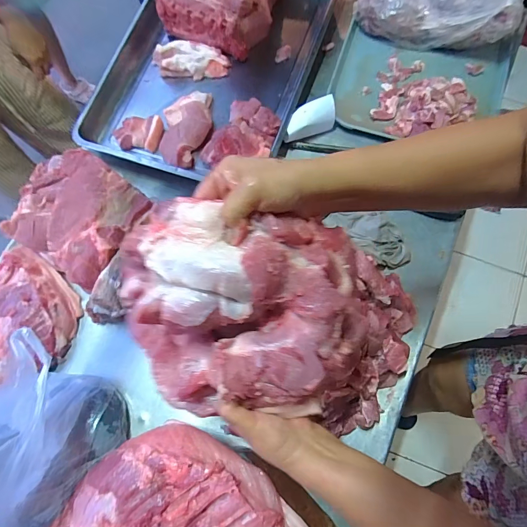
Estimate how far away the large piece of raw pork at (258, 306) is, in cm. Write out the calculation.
Opposite edges: (120, 300), (362, 300)
Real size ≈ 24.4 cm
Apparent size = 362 − 120 = 242 px
Focal length ≈ 350 px
Depth = focal length × real size ÷ apparent size = 350 × 24.4 ÷ 242 = 35.3 cm
